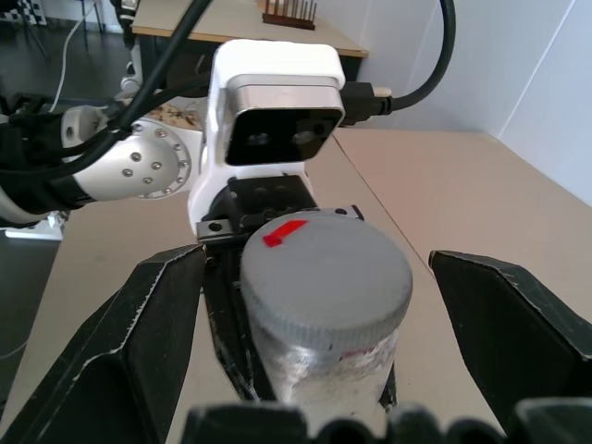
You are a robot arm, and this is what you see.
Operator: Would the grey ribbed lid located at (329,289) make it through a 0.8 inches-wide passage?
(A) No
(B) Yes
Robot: (A) No
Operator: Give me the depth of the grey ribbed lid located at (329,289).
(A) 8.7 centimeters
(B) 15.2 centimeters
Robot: (A) 8.7 centimeters
